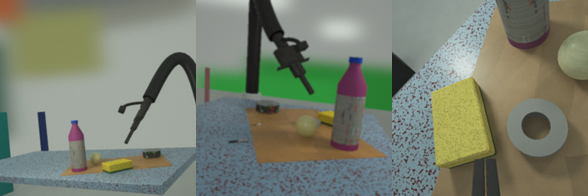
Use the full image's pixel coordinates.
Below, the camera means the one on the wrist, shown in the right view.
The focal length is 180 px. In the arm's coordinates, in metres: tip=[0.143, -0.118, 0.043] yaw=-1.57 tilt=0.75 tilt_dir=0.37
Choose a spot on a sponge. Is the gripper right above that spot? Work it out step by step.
Sponge: at (461, 125)
Going straight down, the gripper lands at: (510, 172)
Gap right in the image ≈ -0.049 m
Gap up in the image ≈ 0.053 m
Image right, in the arm's axes = (cos(yaw), sin(yaw)) = (cos(-1.57), sin(-1.57)) = (0.001, -1.000)
Image up, in the arm's axes = (-sin(yaw), cos(yaw)) = (1.000, 0.001)
Move = gap right * image right + gap up * image up = -0.049 * (0.001, -1.000) + 0.053 * (1.000, 0.001) = (0.053, 0.049) m
Target = tip + move = (0.143, -0.118) + (0.053, 0.049) = (0.196, -0.069) m
Distance to move = sqrt(0.053^2 + 0.049^2) = 0.072 m
Lined up (within 0.02 m)? 0.072 >= 0.02, so no
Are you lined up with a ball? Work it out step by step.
Ball: at (586, 55)
Going straight down, the gripper lands at: (510, 172)
Gap right in the image ≈ 0.100 m
Gap up in the image ≈ 0.104 m
Image right, in the arm's axes = (cos(yaw), sin(yaw)) = (cos(-1.57), sin(-1.57)) = (0.001, -1.000)
Image up, in the arm's axes = (-sin(yaw), cos(yaw)) = (1.000, 0.001)
Move = gap right * image right + gap up * image up = 0.100 * (0.001, -1.000) + 0.104 * (1.000, 0.001) = (0.104, -0.100) m
Target = tip + move = (0.143, -0.118) + (0.104, -0.100) = (0.247, -0.218) m
Distance to move = sqrt(0.104^2 + (-0.100)^2) = 0.144 m
Lined up (within 0.02 m)? 0.144 >= 0.02, so no
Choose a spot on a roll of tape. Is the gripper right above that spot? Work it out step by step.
Roll of tape: at (544, 113)
Going straight down, the gripper lands at: (510, 172)
Gap right in the image ≈ 0.049 m
Gap up in the image ≈ 0.059 m
Image right, in the arm's axes = (cos(yaw), sin(yaw)) = (cos(-1.57), sin(-1.57)) = (0.001, -1.000)
Image up, in the arm's axes = (-sin(yaw), cos(yaw)) = (1.000, 0.001)
Move = gap right * image right + gap up * image up = 0.049 * (0.001, -1.000) + 0.059 * (1.000, 0.001) = (0.059, -0.049) m
Target = tip + move = (0.143, -0.118) + (0.059, -0.049) = (0.202, -0.167) m
Distance to move = sqrt(0.059^2 + (-0.049)^2) = 0.077 m
Lined up (within 0.02 m)? 0.077 >= 0.02, so no
